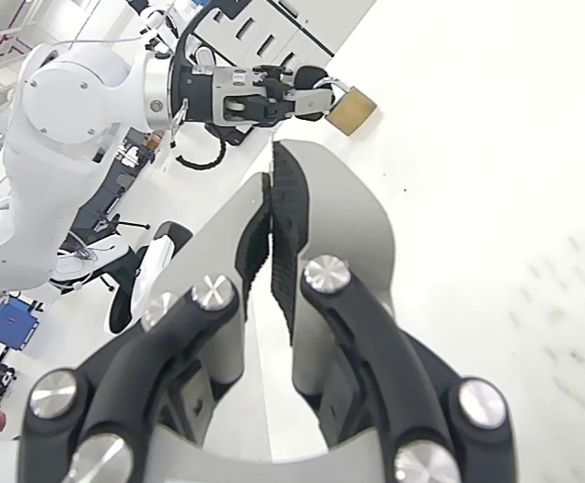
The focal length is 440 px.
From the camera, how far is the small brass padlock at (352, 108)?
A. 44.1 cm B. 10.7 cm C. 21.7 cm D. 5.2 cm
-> A
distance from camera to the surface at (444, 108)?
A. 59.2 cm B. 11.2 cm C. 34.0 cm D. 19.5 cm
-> C
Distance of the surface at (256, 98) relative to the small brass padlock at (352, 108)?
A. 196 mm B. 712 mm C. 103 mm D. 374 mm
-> C
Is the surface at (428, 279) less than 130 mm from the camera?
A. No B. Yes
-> A
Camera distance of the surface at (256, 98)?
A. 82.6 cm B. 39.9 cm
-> B
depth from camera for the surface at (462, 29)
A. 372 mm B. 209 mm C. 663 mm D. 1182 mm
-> A
